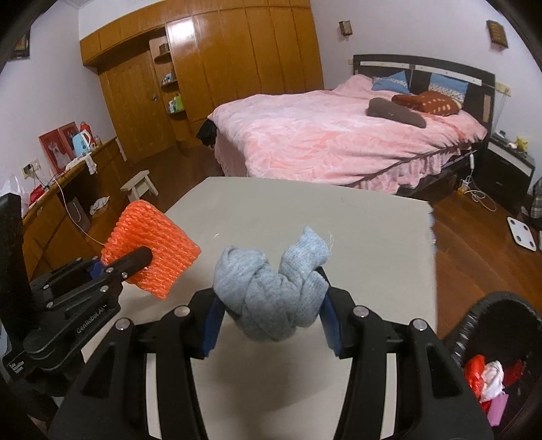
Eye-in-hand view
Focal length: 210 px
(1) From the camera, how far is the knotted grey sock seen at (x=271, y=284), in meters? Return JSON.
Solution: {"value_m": 0.091}
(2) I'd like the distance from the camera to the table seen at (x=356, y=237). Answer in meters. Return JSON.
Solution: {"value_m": 0.319}
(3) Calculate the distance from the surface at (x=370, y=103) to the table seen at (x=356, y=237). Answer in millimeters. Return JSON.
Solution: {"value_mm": 997}
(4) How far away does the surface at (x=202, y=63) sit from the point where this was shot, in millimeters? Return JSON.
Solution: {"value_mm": 2136}
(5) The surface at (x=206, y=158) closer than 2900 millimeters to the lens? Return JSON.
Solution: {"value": true}
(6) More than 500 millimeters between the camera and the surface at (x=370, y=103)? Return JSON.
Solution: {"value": true}
